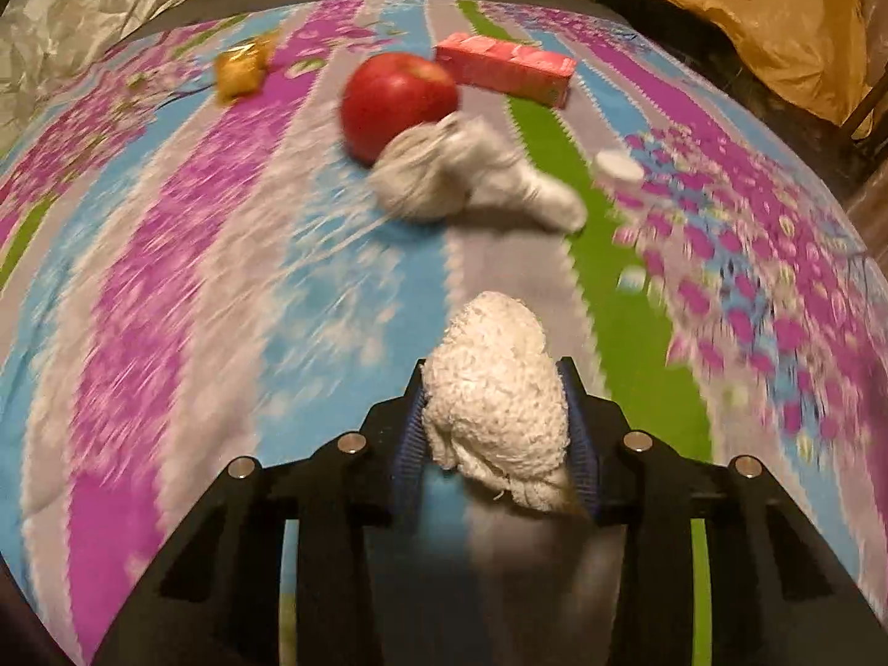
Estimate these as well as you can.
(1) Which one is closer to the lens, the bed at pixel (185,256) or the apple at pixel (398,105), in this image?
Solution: The bed, by the look of it.
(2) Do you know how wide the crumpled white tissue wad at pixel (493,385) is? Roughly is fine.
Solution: 4 centimetres
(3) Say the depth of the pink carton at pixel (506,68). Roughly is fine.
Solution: Depth: 31 centimetres.
